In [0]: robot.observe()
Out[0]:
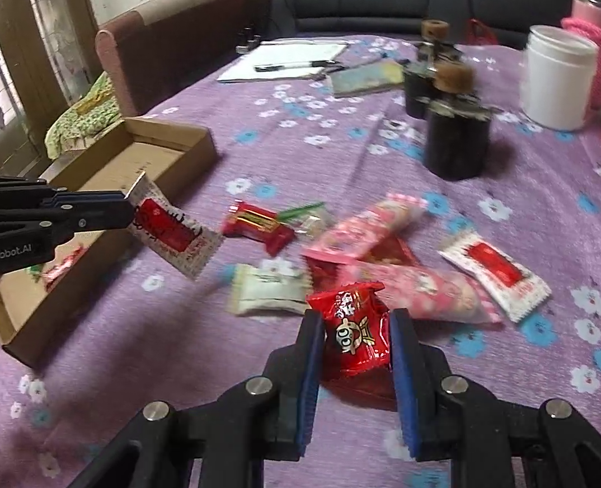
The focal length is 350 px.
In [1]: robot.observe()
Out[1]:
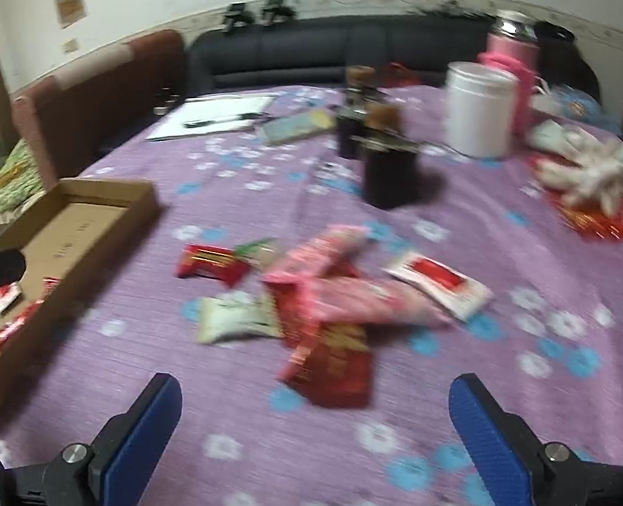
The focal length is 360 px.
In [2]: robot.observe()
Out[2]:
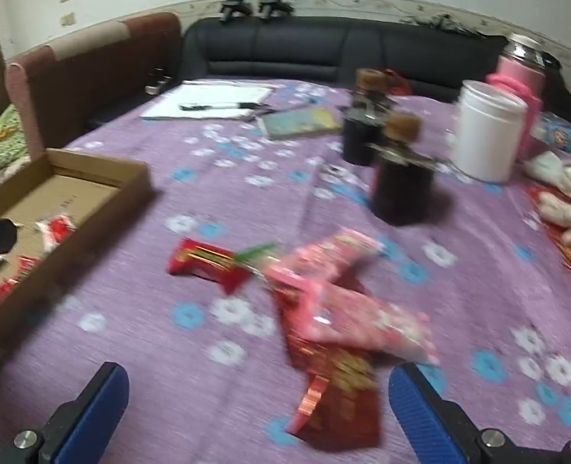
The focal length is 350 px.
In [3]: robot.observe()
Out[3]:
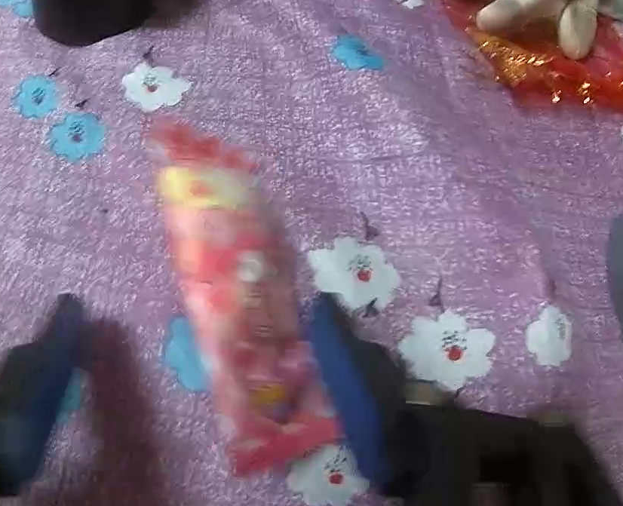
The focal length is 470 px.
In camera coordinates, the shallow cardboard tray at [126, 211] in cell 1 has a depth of 324 millimeters.
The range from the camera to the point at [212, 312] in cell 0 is 234 millimeters.
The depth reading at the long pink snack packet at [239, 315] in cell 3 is 123 millimeters.
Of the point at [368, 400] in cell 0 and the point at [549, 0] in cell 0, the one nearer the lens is the point at [368, 400] in cell 0.
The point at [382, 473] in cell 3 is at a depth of 74 millimeters.
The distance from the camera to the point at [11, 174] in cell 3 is 138 millimeters.
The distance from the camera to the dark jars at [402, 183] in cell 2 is 279 millimeters.
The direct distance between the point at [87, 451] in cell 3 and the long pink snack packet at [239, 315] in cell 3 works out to 56 millimeters.
